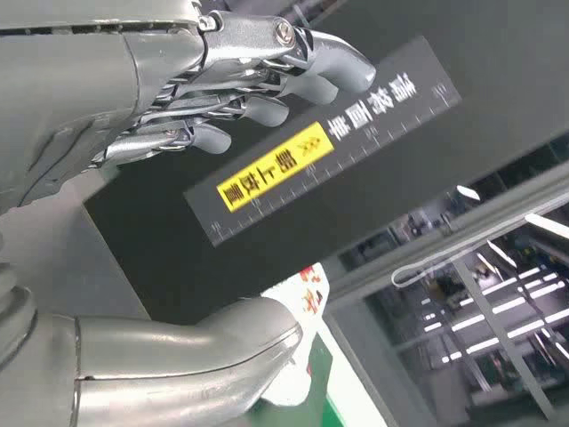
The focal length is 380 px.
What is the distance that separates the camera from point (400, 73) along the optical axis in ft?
0.87

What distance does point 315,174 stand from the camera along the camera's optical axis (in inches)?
11.49

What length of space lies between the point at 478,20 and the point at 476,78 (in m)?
0.04

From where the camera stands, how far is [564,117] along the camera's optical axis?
24.7cm

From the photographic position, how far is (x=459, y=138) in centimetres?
26.3

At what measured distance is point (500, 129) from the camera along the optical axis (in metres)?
0.26

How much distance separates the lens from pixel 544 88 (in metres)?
0.25

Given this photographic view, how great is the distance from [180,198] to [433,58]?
218 millimetres

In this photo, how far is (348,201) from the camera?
28.9cm

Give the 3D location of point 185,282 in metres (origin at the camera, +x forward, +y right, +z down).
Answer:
(0.335, -0.088, 0.061)

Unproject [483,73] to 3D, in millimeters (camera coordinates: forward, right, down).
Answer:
(254, 128, -90)

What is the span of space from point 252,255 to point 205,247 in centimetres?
4.3

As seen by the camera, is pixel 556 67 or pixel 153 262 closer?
pixel 556 67

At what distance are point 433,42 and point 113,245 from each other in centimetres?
30.9

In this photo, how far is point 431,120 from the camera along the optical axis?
266 millimetres

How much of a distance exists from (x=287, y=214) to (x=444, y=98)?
0.449 ft

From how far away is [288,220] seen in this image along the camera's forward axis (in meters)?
0.30

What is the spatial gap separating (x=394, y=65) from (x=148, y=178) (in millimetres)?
215

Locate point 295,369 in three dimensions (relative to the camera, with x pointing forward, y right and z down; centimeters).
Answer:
(47.6, 1.3, 19.5)
